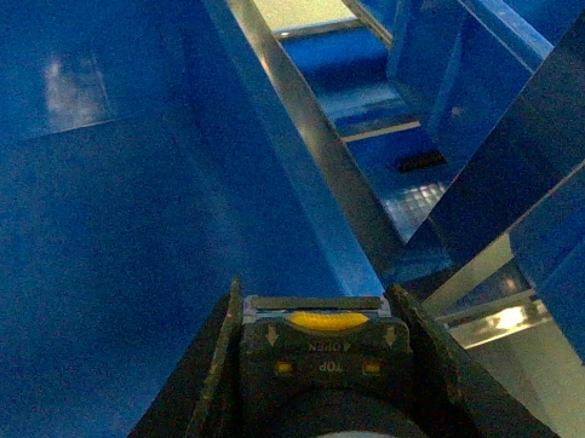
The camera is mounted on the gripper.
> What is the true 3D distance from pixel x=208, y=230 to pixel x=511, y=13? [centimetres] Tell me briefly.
Just about 29.6 cm.
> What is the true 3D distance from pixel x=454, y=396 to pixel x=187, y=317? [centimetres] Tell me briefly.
Just about 33.5 cm.
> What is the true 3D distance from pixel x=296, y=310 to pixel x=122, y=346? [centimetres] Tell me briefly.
Just about 31.2 cm.
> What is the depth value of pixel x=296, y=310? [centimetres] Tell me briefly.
About 9.6 cm from the camera.
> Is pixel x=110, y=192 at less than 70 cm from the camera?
Yes
